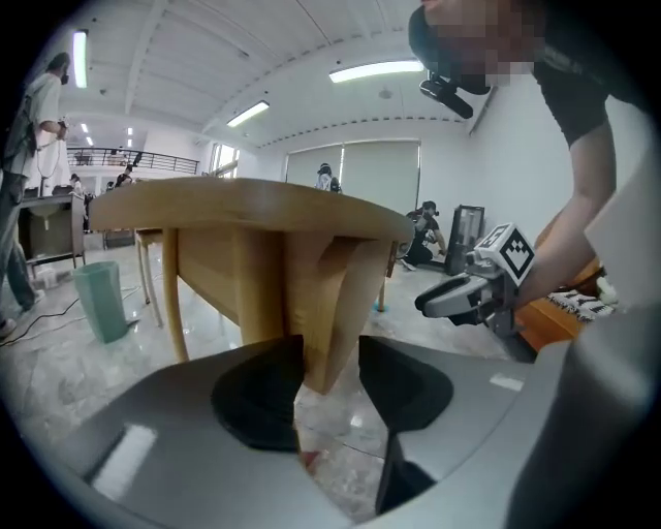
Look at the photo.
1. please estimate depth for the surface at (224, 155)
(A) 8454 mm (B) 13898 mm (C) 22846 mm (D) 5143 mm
D
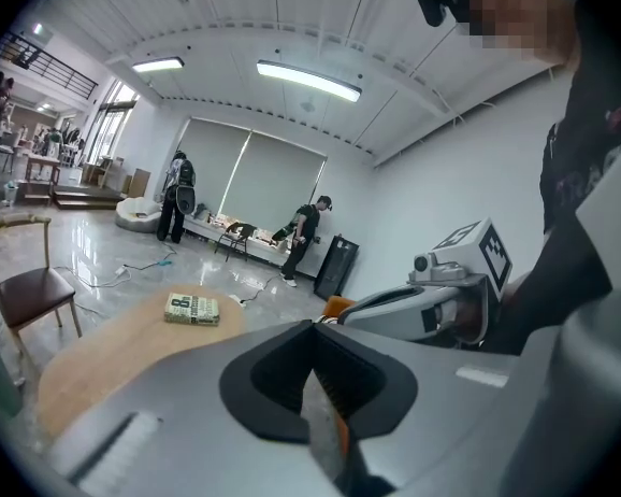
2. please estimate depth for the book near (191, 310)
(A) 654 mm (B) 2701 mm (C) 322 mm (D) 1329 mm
A
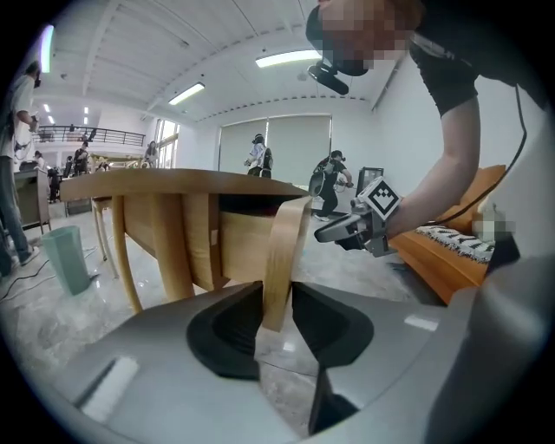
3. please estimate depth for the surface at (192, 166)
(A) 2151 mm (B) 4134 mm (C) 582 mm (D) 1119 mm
B
